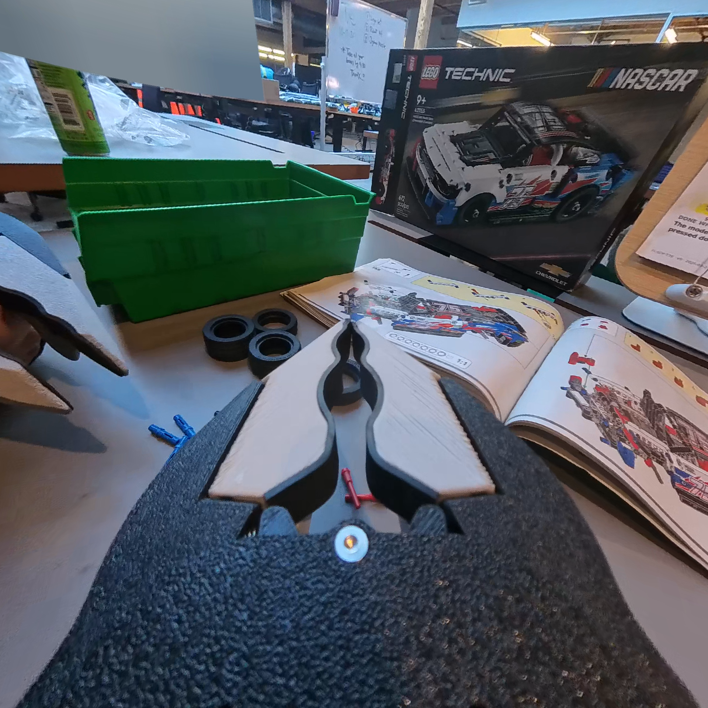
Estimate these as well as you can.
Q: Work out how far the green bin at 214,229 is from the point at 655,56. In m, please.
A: Roughly 0.486 m.
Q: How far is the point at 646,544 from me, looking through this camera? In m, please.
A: 0.177 m.
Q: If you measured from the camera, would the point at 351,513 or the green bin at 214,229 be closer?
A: the point at 351,513
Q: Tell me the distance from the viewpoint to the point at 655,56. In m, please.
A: Looks like 0.311 m.
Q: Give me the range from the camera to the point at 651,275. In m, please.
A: I'd say 0.323 m.
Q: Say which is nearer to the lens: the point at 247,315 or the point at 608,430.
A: The point at 608,430 is nearer the lens.
